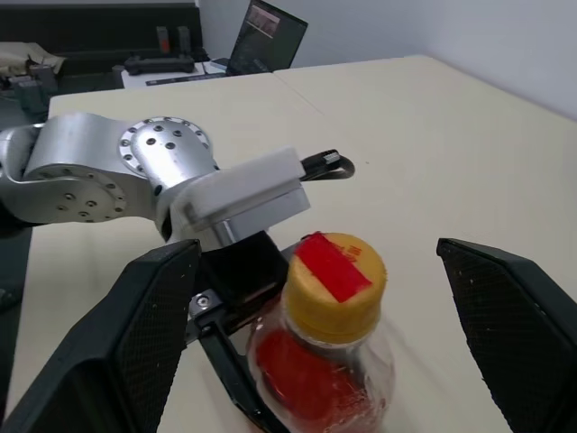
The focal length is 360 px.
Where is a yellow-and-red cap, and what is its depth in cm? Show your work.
Position in the image: (335, 286)
Edges: (323, 341), (347, 234)
Size in pixels = sqrt((347 - 323)^2 + (341 - 234)^2) = 110 px
Physical size: about 3.3 cm
Depth = focal length * physical size / size in pixels = 360 * 3.3 / 110 = 10.8 cm
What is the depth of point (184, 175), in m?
0.20
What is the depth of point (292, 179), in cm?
14.0
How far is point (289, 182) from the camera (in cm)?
14.0
